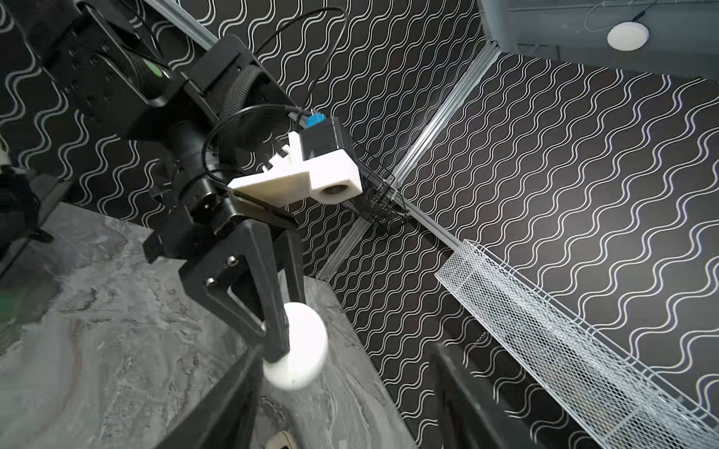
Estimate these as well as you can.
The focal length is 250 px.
Which is the more faraway one, the point at <157, 49> or the point at <105, 332>? Of the point at <157, 49> and the point at <105, 332>, the more remote from the camera is the point at <157, 49>.
Which is the more faraway one, the point at <308, 98> or the point at <179, 85>? Of the point at <308, 98> and the point at <179, 85>, the more remote from the camera is the point at <308, 98>.
Which is the more faraway one, the point at <615, 121> or the point at <114, 271>? Of the point at <615, 121> and the point at <114, 271>, the more remote from the camera is the point at <615, 121>.
